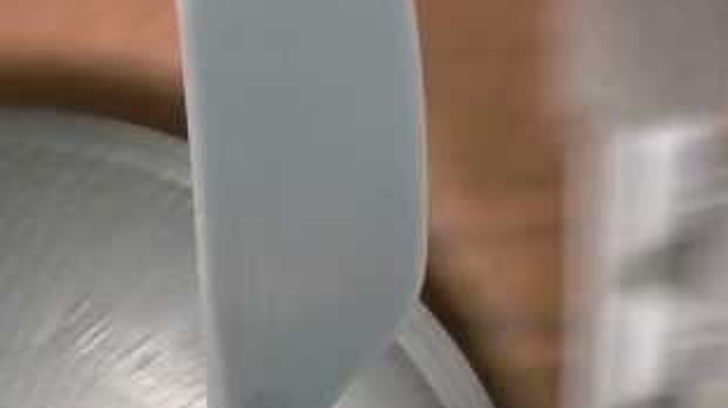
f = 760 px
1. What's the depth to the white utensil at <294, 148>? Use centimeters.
Approximately 8.7 centimetres.
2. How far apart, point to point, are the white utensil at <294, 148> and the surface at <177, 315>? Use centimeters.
Somewhere around 18.1 centimetres.
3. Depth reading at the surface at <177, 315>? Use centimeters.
About 25.4 centimetres.
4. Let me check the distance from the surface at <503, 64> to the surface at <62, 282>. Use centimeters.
About 16.2 centimetres.
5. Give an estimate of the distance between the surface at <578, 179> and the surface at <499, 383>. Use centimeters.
I'd say 7.3 centimetres.
